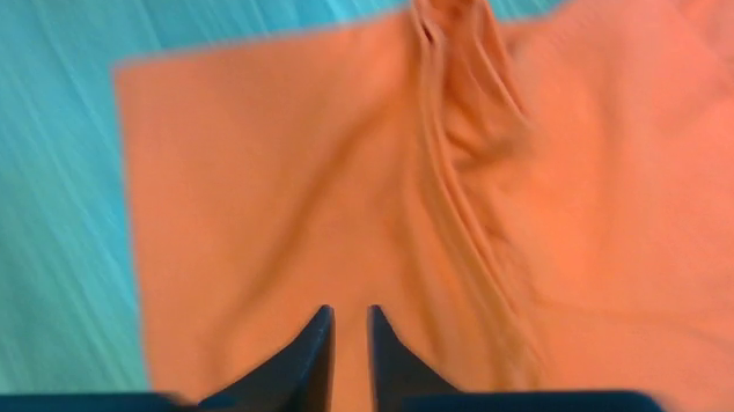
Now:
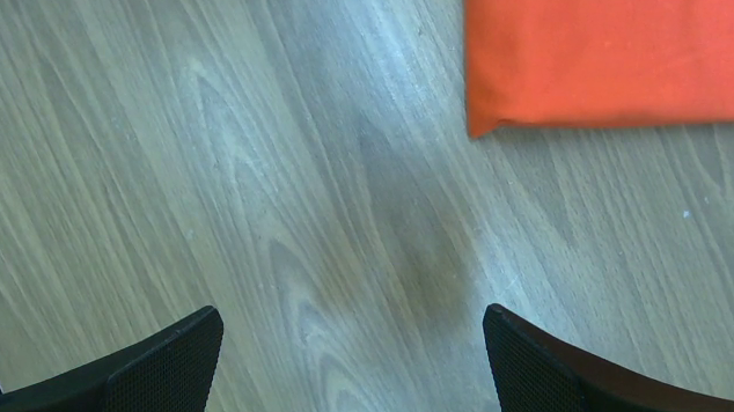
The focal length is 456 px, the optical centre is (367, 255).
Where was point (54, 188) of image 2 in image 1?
out of view
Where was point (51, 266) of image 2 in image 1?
out of view
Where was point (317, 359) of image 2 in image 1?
out of view
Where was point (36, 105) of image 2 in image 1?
out of view
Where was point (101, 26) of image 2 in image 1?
out of view
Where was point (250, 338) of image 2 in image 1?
out of view
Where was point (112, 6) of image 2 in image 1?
out of view
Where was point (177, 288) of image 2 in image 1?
out of view
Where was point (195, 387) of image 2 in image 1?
on the gripper
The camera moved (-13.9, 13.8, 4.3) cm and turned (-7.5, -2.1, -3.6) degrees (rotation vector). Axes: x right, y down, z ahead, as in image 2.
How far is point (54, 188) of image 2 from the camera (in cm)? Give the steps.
Match in image 1: out of view, so can't triangulate
Depth ~ 24.3 cm
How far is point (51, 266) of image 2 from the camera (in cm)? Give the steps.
Match in image 1: out of view, so can't triangulate
Depth ~ 24.8 cm
